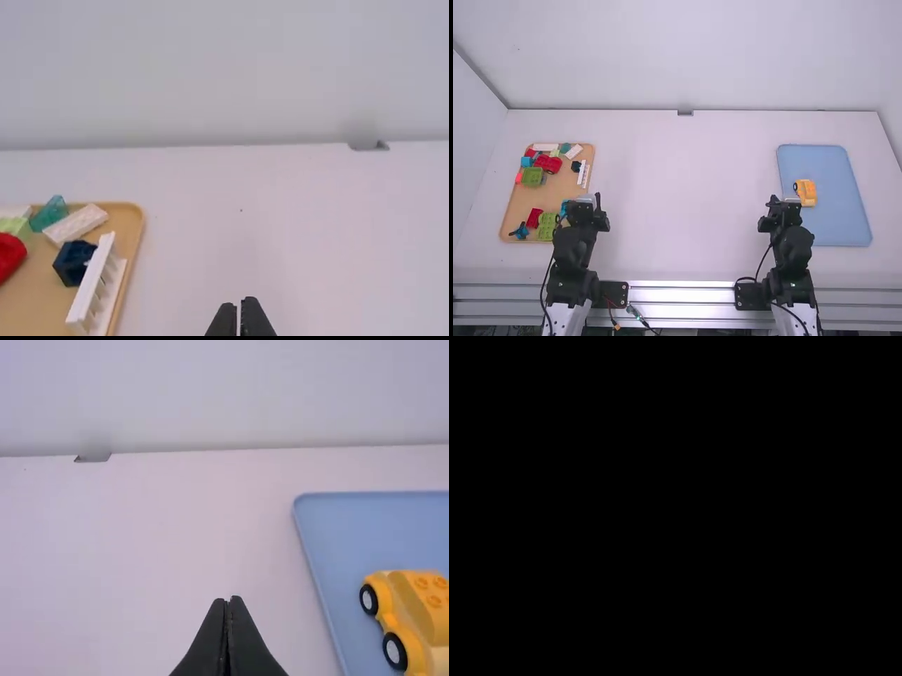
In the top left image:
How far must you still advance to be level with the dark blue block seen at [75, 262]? 167 mm.
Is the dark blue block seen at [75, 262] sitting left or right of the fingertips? Left.
